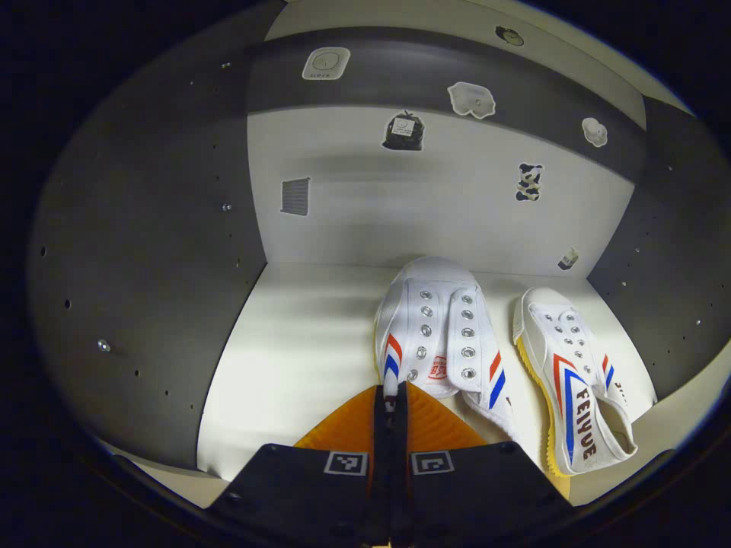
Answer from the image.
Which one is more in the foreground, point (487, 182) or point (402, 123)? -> point (402, 123)
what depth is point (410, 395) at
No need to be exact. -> 11 cm
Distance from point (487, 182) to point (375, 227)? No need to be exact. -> 13 cm
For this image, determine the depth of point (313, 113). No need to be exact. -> 17 cm
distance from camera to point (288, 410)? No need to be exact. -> 15 cm
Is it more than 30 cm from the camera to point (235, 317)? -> no
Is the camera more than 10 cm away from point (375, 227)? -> yes
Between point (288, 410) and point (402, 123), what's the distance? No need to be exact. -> 28 cm
